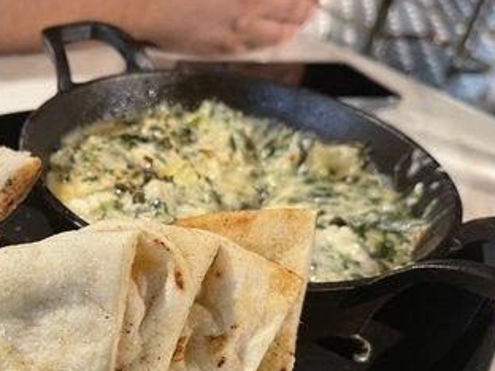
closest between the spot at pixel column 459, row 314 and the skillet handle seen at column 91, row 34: the spot at pixel column 459, row 314
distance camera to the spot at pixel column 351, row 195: 46.3 centimeters
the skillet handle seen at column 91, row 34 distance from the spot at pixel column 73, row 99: 4.7 centimeters
